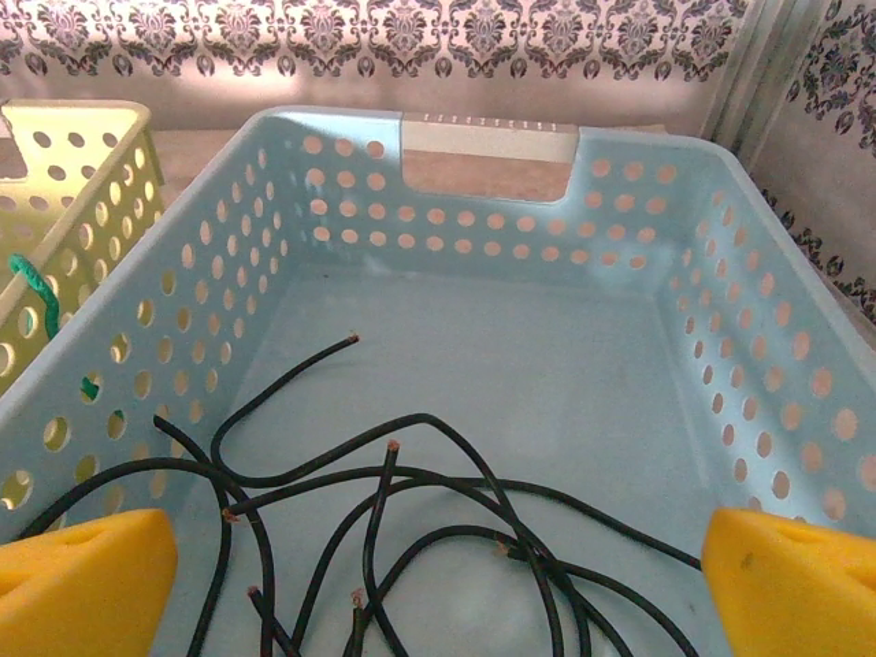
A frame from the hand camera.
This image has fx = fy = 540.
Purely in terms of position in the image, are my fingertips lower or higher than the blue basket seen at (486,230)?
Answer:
lower
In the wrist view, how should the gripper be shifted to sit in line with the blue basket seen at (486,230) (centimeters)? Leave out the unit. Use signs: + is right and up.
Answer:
2.4, 0.1
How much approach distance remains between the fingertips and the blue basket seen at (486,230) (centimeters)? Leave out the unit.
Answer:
19.8
